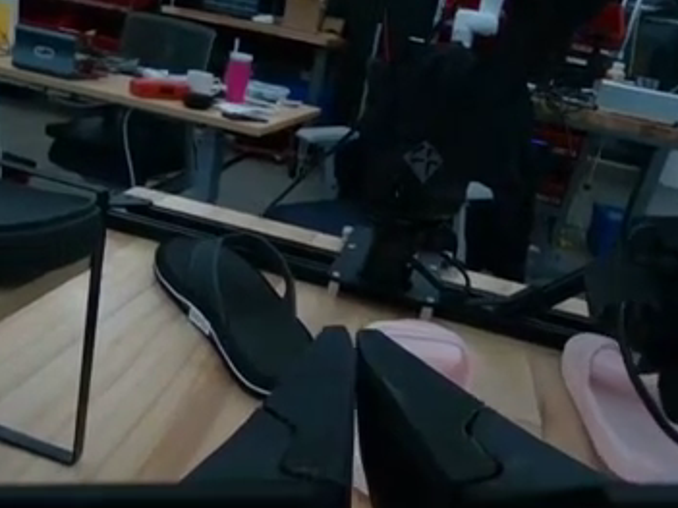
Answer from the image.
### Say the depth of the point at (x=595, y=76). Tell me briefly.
The point at (x=595, y=76) sits 281.9 centimeters from the camera.

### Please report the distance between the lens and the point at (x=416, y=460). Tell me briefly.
The scene depth at the point at (x=416, y=460) is 7.2 centimeters.

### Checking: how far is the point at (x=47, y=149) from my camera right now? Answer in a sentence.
The distance between the lens and the point at (x=47, y=149) is 302.5 centimeters.

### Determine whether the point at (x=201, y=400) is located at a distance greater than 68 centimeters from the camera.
no

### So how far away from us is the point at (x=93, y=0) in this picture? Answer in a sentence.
The distance from the camera to the point at (x=93, y=0) is 446.6 centimeters.

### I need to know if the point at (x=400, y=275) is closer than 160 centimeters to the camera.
yes

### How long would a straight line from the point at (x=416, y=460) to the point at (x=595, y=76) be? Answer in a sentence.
The direct distance between the point at (x=416, y=460) and the point at (x=595, y=76) works out to 307.2 centimeters.

